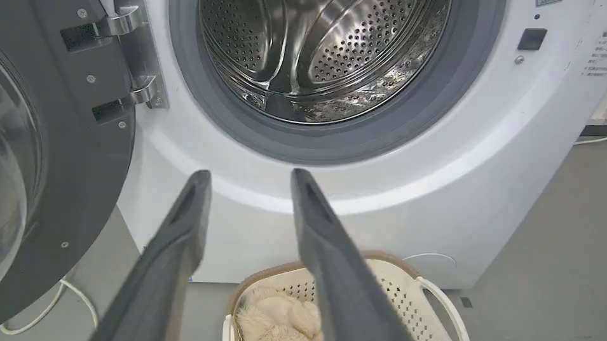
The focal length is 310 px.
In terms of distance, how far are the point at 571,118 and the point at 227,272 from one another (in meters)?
0.544

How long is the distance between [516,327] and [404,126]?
474 millimetres

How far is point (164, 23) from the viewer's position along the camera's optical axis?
0.305 meters

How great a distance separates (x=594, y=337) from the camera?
59.7cm

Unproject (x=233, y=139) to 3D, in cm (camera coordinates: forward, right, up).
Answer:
(40.4, -9.5, 4.1)

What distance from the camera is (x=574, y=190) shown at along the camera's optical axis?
88.8 cm

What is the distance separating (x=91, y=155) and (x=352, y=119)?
13.79 inches

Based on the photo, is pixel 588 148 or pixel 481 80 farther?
pixel 588 148

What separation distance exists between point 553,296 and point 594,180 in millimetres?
454

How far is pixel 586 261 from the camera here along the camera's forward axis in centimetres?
72.0

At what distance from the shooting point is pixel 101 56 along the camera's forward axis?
0.849 feet

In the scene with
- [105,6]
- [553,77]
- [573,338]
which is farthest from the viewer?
[573,338]

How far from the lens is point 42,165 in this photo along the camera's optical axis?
0.855 feet

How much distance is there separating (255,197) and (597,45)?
16.56 inches

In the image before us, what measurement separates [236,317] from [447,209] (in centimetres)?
33.8

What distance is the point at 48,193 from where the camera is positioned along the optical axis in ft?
0.906

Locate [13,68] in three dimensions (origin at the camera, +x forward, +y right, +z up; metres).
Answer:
(0.213, -0.235, 0.083)

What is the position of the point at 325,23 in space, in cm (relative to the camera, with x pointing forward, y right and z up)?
(68.3, 4.6, 32.4)

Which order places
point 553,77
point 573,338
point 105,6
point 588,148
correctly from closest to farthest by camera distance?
point 105,6
point 553,77
point 573,338
point 588,148

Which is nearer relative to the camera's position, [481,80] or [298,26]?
[481,80]

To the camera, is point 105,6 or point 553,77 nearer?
point 105,6

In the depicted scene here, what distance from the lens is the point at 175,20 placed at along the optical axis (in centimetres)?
30.0

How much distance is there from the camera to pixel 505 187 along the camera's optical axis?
17.62 inches
